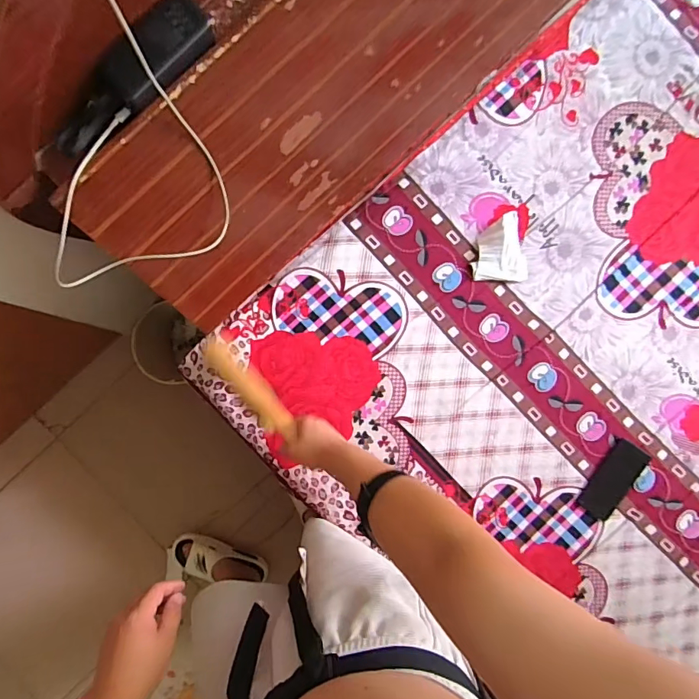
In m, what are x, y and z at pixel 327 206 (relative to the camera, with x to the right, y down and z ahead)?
(-0.043, -0.256, 0.849)

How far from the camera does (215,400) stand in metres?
0.900

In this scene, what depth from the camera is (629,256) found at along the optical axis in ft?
3.297

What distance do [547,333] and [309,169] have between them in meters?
0.583

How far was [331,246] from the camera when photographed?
0.942 metres

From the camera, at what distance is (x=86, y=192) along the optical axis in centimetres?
52.0

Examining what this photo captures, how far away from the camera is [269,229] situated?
30.37 inches

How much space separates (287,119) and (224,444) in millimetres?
968

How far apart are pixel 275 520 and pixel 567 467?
82.5 cm

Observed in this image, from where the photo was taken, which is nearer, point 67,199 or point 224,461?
point 67,199

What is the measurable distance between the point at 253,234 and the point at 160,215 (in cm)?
16.7

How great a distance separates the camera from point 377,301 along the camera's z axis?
948 millimetres

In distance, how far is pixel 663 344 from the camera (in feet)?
3.307

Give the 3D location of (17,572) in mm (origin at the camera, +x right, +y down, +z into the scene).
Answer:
(-1118, 752, 1407)

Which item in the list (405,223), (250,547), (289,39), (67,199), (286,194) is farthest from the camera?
(250,547)

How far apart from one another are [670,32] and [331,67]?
2.745 ft

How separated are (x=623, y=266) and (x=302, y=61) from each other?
76.4cm

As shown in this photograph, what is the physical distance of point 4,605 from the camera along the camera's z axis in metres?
1.430

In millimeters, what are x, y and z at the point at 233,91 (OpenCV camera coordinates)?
(-146, -317, 582)

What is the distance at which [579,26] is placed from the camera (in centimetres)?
102.8

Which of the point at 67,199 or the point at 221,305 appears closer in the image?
the point at 67,199

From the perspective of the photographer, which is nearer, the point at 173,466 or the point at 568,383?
the point at 568,383

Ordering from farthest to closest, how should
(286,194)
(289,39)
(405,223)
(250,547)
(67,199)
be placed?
(250,547)
(405,223)
(286,194)
(289,39)
(67,199)
